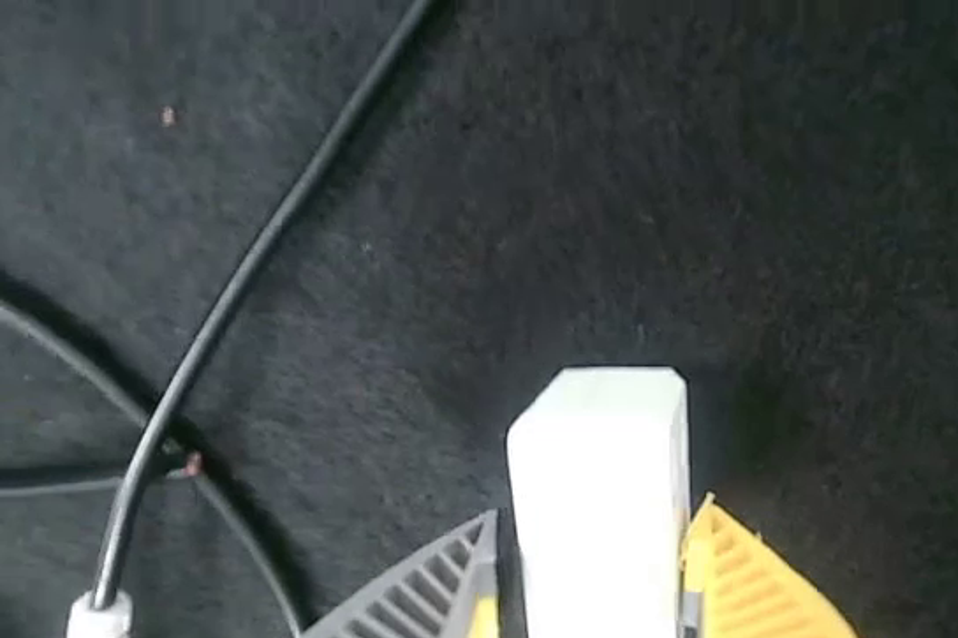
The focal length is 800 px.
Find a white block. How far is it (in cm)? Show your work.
Pixel: (601, 445)
Edges: (522, 556), (677, 556)
Apparent span = 677 - 522 = 155 px
Real span ≈ 2.1 cm
Depth = focal length × real span / apparent span = 800 × 2.1 / 155 = 10.8 cm
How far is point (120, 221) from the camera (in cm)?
12.7
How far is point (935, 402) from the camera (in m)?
0.12
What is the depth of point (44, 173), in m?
0.13
